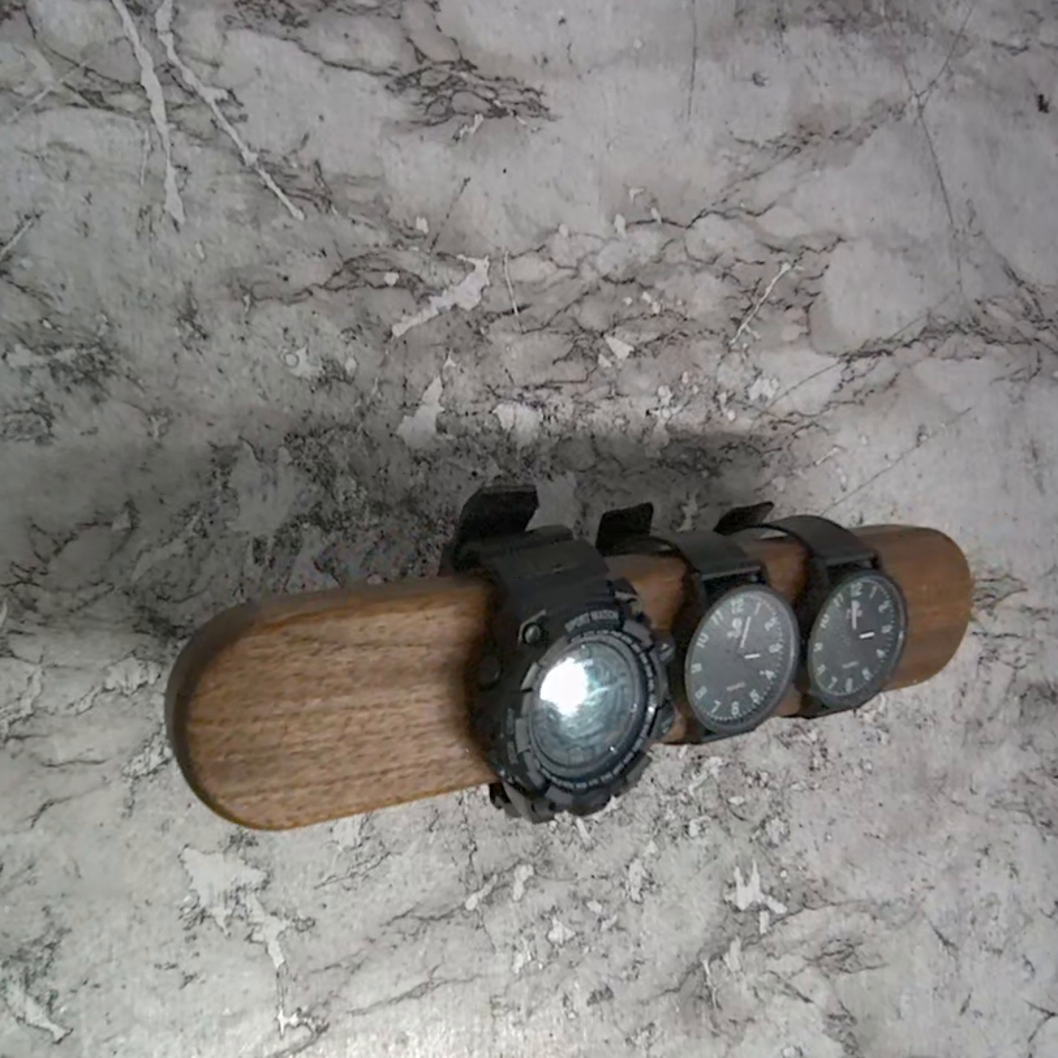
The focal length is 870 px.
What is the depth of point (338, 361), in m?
0.290
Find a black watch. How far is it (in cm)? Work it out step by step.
Location: (567, 705)
Endpoints: (478, 660), (656, 633)
Apparent size = √((656 − 478)² + (660 − 633)²) = 180 px
Physical size ≈ 4.4 cm
Distance = focal length × physical size / apparent size = 870 × 4.4 / 180 = 21.3 cm
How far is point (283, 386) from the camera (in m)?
0.282
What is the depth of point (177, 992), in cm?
25.7
